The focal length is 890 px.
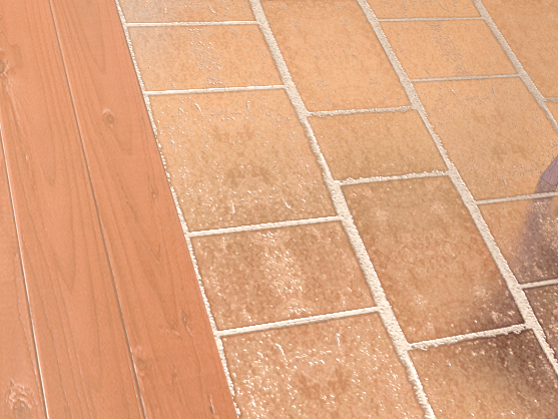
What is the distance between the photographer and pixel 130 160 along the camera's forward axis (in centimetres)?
237

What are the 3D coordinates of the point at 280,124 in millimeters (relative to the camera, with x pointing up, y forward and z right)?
(239, 2561, 5)

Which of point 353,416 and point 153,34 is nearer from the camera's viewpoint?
point 353,416

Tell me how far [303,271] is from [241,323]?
23cm

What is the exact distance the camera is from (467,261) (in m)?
2.33

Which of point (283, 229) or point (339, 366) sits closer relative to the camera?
point (339, 366)

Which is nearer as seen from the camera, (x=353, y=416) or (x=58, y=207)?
(x=353, y=416)

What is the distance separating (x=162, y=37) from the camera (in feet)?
8.96

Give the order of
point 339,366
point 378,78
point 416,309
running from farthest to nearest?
1. point 378,78
2. point 416,309
3. point 339,366

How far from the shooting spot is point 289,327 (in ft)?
6.87

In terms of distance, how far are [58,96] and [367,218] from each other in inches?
35.1

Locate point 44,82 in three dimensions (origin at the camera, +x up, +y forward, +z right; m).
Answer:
(0.34, 2.51, -0.63)

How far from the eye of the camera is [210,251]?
2.21 m

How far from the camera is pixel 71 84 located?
2.53 metres

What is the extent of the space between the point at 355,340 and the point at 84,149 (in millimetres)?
865

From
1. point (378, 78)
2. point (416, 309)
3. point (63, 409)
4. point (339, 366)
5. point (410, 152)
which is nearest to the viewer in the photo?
point (63, 409)

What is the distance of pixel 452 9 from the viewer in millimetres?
3106

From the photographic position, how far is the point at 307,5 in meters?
2.97

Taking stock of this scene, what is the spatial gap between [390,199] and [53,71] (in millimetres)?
990

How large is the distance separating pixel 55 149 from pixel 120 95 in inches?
10.8

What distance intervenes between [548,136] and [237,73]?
975 millimetres

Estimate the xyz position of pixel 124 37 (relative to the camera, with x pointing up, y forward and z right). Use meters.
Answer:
(0.50, 2.70, -0.45)

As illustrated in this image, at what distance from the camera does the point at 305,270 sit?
7.28ft
